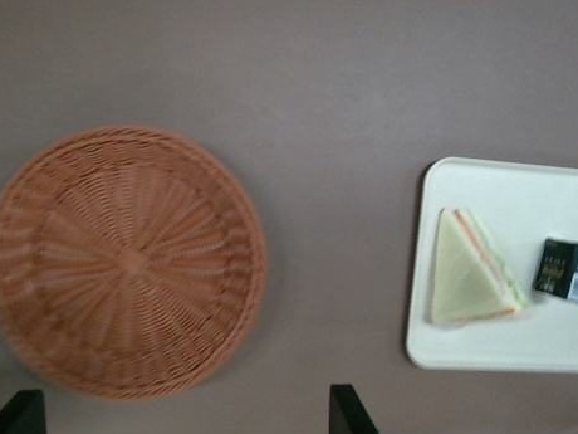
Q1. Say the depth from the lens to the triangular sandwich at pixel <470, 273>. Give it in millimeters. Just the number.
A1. 571

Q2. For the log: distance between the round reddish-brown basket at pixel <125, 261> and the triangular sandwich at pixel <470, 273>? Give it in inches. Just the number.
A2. 15.6

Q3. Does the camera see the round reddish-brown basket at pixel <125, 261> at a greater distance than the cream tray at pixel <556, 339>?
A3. no

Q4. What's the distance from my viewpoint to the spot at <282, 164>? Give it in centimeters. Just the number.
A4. 58.1

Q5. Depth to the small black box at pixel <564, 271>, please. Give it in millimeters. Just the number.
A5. 615

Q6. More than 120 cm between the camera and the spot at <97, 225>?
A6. no

